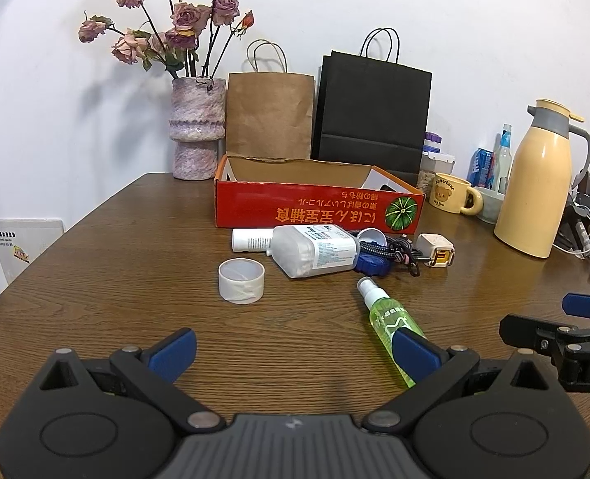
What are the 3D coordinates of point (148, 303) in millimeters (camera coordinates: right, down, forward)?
(-139, 59, 263)

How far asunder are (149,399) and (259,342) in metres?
0.178

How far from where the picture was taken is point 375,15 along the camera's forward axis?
63.2 centimetres

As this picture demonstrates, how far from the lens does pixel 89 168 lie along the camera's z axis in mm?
738

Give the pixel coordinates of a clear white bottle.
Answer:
(313, 255)

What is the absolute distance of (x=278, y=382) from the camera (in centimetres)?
20.0

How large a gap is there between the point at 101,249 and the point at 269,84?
524 mm

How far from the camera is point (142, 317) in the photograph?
0.798 feet

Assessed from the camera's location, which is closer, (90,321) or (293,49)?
(90,321)

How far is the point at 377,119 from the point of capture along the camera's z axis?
650 mm

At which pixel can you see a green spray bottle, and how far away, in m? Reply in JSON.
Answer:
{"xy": [387, 324], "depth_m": 0.234}

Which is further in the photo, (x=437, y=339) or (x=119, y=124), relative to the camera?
(x=119, y=124)

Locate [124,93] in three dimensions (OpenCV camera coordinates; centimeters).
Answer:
(-45.8, -39.9, 66.8)

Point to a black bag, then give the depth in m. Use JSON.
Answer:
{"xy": [373, 116], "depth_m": 0.648}

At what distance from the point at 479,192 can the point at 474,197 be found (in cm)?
1.9

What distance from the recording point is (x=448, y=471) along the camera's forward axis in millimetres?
37

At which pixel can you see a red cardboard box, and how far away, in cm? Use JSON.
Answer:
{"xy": [317, 211], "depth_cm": 44.7}

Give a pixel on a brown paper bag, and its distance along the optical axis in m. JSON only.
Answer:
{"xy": [270, 112], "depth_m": 0.674}

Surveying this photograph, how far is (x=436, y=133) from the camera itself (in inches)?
30.73

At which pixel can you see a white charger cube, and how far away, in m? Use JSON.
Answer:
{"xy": [435, 255], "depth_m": 0.375}

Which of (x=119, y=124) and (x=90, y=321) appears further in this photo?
(x=119, y=124)

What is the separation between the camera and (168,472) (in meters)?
0.038

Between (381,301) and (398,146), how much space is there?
1.733 feet
